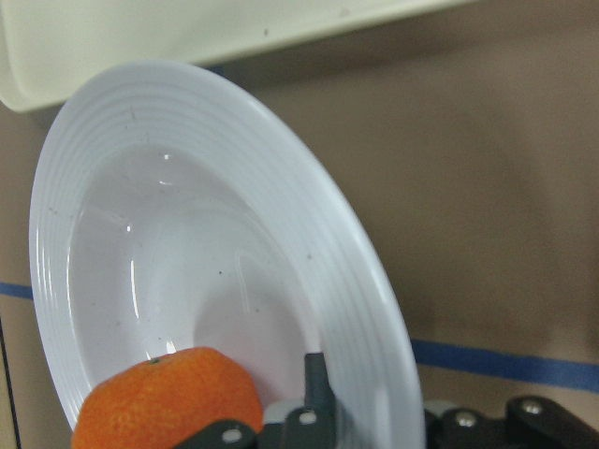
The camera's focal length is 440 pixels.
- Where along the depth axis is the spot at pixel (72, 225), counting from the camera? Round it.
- Roughly 0.21 metres
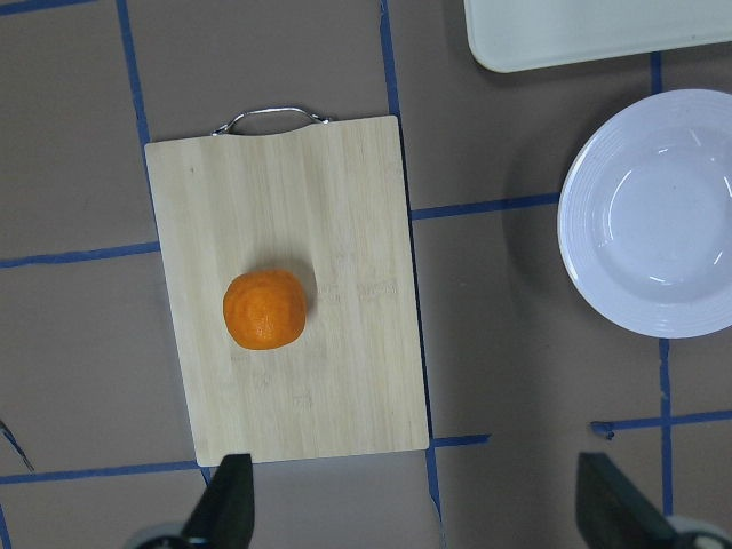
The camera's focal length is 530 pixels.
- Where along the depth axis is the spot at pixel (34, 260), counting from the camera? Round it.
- Roughly 0.54 metres
